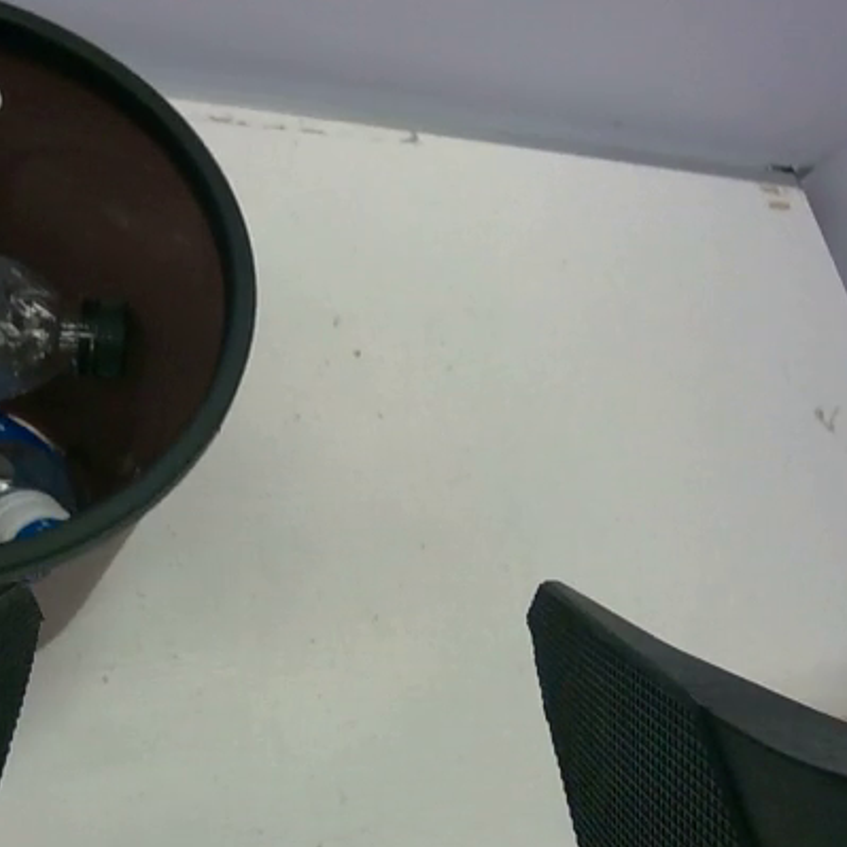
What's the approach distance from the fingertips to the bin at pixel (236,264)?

The remaining forward travel before the fingers are even with the bin at pixel (236,264) is 5.6 inches.

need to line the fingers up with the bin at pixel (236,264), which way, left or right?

To line up with the bin at pixel (236,264), the gripper must shift left.

